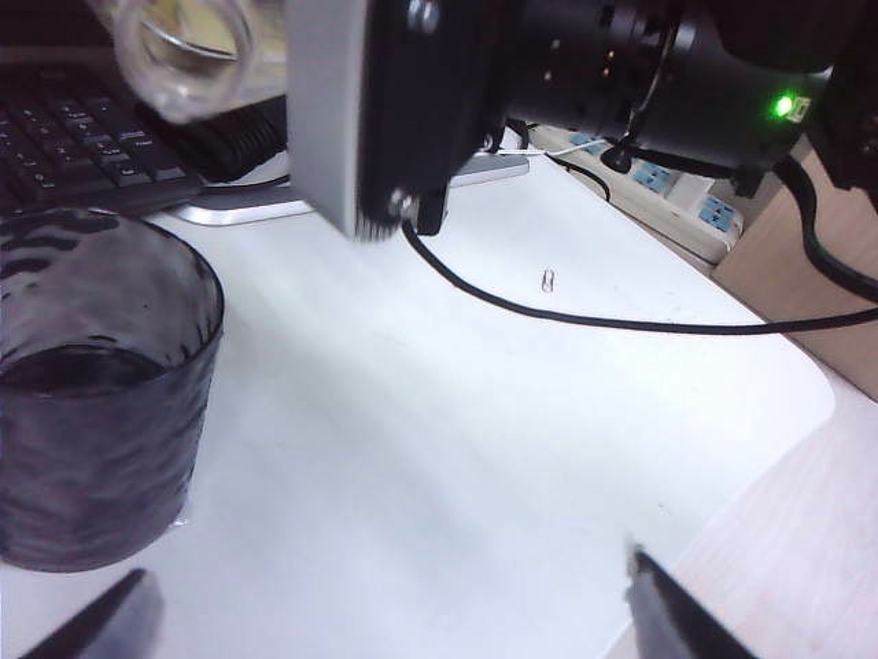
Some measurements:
> What's the horizontal offset of the keyboard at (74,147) from the tool tip in this view?
left: 187 mm
> How much further along its pointing direction must the tool tip go to reach the level of the keyboard?
261 mm
> What up/down adjustment of the end effector, in its own frame, centers it on the keyboard?
up: 6 mm
